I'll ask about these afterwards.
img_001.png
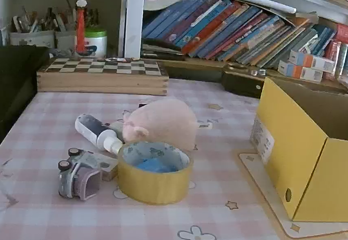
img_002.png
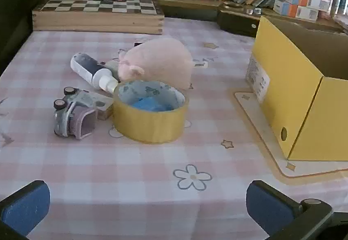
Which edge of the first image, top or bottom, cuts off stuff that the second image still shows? Bottom.
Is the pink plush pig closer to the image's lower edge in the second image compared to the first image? No.
